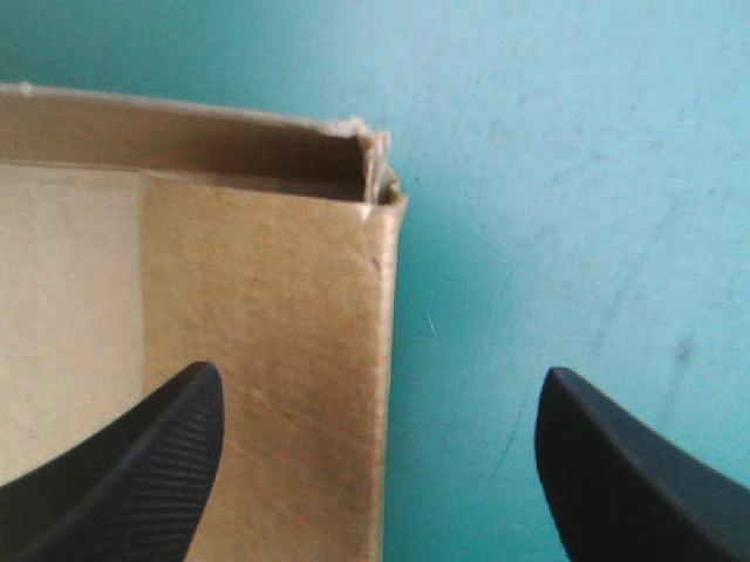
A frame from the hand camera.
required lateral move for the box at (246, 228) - left
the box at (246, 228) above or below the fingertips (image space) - above
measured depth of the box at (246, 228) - 14 cm
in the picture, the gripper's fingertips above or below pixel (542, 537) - above
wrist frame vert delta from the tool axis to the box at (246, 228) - 3 cm up
